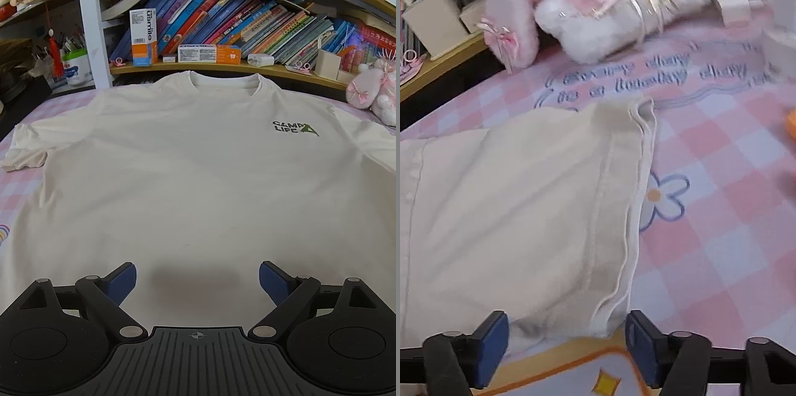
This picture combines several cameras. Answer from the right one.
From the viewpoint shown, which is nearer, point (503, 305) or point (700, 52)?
point (503, 305)

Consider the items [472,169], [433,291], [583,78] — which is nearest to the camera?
[433,291]

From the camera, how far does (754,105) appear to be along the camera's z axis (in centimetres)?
21.7

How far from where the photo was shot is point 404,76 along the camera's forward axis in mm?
373

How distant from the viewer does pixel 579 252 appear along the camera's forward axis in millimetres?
193

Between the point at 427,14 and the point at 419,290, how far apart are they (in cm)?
29.9

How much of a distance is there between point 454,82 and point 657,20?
257mm

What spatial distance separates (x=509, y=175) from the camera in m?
0.248

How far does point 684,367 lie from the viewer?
7.4 centimetres

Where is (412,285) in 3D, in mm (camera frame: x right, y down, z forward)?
(-129, 59, 218)

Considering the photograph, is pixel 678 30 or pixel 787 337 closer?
pixel 787 337

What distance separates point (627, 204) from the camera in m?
0.200

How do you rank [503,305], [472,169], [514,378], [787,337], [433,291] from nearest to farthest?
[787,337], [514,378], [503,305], [433,291], [472,169]

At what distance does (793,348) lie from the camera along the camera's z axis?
128mm

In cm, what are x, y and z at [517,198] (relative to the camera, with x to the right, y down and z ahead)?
(-5.3, 0.0, 23.3)

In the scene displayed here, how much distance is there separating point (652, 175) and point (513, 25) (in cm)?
19.9

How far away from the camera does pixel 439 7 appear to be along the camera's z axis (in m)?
0.323

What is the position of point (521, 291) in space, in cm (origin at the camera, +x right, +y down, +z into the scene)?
(-4.2, 5.1, 18.9)

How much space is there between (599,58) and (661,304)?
8.54 inches

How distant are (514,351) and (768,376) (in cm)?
13.7

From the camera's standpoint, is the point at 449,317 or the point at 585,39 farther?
the point at 585,39

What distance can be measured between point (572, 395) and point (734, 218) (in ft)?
0.389

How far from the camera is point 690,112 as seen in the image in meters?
0.231
